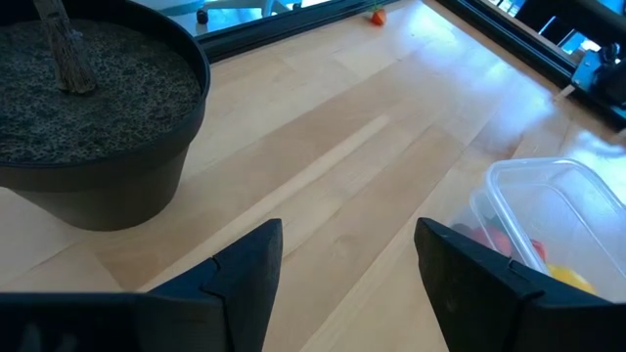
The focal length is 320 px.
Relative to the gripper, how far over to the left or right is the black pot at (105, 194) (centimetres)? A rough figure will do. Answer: Left: 11 centimetres.
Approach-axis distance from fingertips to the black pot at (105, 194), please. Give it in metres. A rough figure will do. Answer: 0.04 metres.
